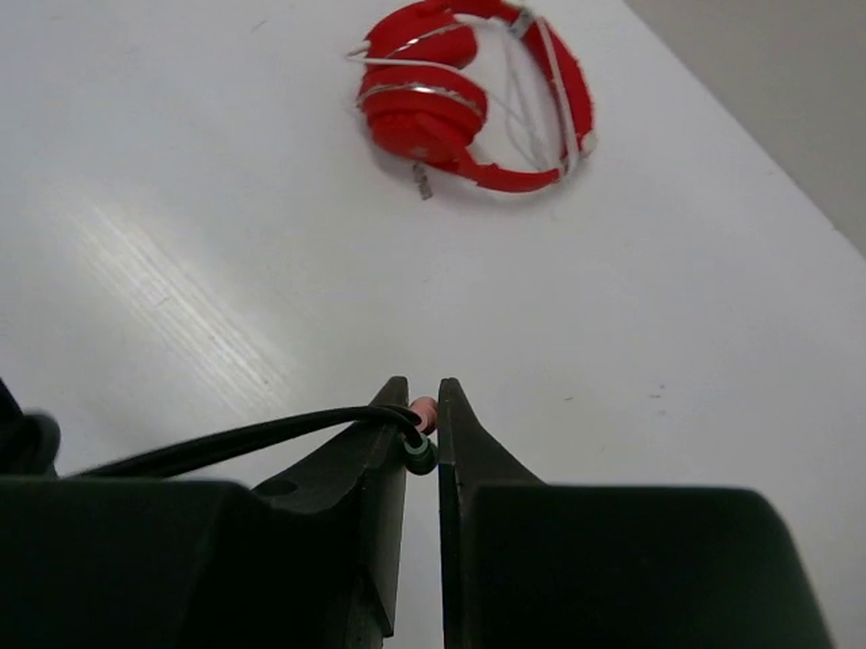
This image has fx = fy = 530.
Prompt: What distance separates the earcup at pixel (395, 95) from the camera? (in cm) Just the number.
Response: 35.5

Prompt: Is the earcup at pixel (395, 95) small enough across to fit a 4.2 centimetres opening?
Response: no

